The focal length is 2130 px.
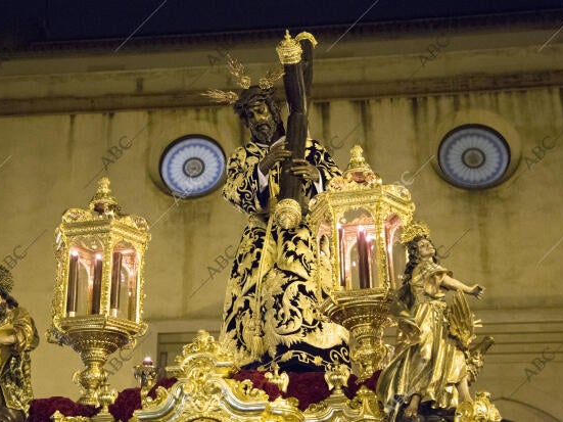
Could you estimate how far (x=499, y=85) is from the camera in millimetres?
25872

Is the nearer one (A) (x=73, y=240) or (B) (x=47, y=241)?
(A) (x=73, y=240)

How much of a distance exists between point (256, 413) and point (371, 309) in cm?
103

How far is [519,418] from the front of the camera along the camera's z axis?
23043 millimetres

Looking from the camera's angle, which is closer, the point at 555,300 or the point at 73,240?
the point at 73,240

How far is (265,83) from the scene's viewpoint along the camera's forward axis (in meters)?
13.4

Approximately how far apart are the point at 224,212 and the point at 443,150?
2.76 m

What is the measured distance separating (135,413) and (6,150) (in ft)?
52.4

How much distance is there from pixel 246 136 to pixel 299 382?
594 inches

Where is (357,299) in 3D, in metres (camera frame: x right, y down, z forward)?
(0.40, 0.47, 11.17)

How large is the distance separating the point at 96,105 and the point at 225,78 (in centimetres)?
167

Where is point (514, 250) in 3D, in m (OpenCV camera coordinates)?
(2.68, 0.46, 24.53)

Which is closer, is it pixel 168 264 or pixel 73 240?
pixel 73 240

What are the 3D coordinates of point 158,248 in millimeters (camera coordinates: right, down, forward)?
(-1449, 447, 25228)

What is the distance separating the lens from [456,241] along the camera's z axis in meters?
24.7

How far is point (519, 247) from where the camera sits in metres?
24.6

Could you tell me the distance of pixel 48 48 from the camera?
27471 millimetres

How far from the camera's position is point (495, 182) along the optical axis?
25340 millimetres

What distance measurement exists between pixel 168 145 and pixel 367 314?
15204mm

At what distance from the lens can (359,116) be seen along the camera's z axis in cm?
2610

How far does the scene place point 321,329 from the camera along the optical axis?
12.1 m
